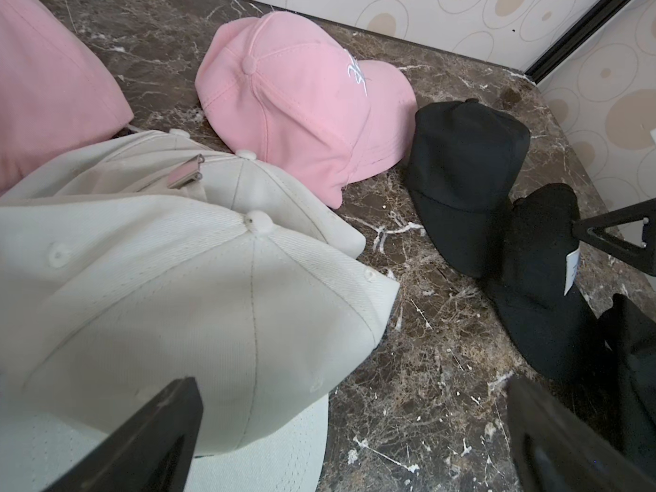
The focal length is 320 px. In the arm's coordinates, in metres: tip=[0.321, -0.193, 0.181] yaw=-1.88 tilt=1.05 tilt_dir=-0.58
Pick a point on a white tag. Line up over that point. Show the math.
White tag: pixel (572, 257)
Going straight down, the gripper lands at: (299, 398)
Gap right in the image: about 0.301 m
Gap up in the image: about 0.126 m
Image right, in the arm's axes = (cos(yaw), sin(yaw)) = (cos(-1.88), sin(-1.88)) = (-0.304, -0.953)
Image up, in the arm's axes = (-sin(yaw), cos(yaw)) = (0.953, -0.304)
Move = gap right * image right + gap up * image up = 0.301 * (-0.304, -0.953) + 0.126 * (0.953, -0.304) = (0.029, -0.325) m
Target = tip + move = (0.321, -0.193) + (0.029, -0.325) = (0.350, -0.518) m
Distance to move = sqrt(0.029^2 + (-0.325)^2) = 0.326 m
Lined up to begin with (within 0.02 m)? 0.326 >= 0.02, so no
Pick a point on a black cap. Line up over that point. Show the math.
Black cap: pixel (472, 143)
Going straight down, the gripper lands at: (299, 398)
Gap right in the image: about 0.197 m
Gap up in the image: about 0.239 m
Image right, in the arm's axes = (cos(yaw), sin(yaw)) = (cos(-1.88), sin(-1.88)) = (-0.304, -0.953)
Image up, in the arm's axes = (-sin(yaw), cos(yaw)) = (0.953, -0.304)
Move = gap right * image right + gap up * image up = 0.197 * (-0.304, -0.953) + 0.239 * (0.953, -0.304) = (0.168, -0.260) m
Target = tip + move = (0.321, -0.193) + (0.168, -0.260) = (0.489, -0.453) m
Distance to move = sqrt(0.168^2 + (-0.260)^2) = 0.310 m
Lined up to begin with (within 0.02 m)? 0.310 >= 0.02, so no
